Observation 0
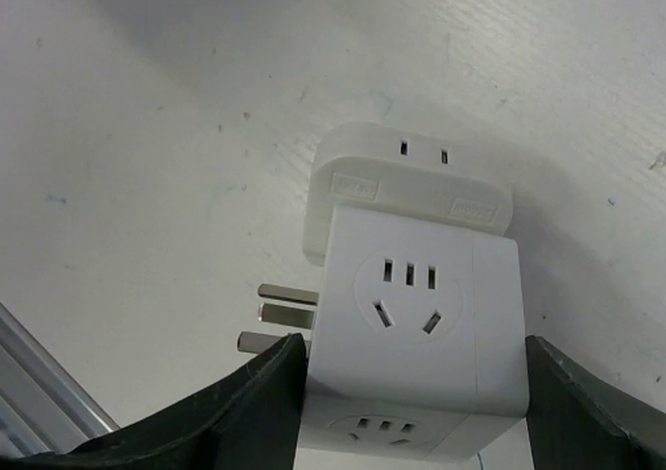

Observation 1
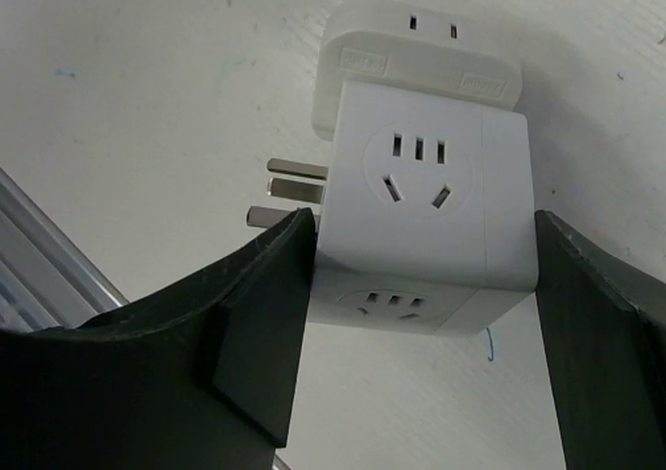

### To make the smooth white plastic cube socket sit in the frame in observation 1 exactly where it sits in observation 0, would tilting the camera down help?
No

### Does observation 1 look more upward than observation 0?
No

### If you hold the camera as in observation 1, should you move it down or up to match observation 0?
Up

